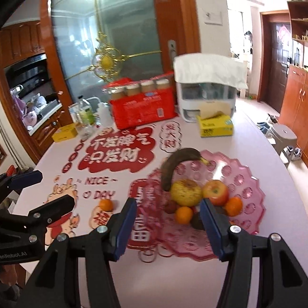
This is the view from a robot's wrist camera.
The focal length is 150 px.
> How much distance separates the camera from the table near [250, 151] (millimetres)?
433 mm
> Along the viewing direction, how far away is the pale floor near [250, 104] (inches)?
90.3 in
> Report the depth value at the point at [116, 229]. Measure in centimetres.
7.3 cm
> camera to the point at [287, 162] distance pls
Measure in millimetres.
1092 mm
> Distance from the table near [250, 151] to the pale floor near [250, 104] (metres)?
2.627 m
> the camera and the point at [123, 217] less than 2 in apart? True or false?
False
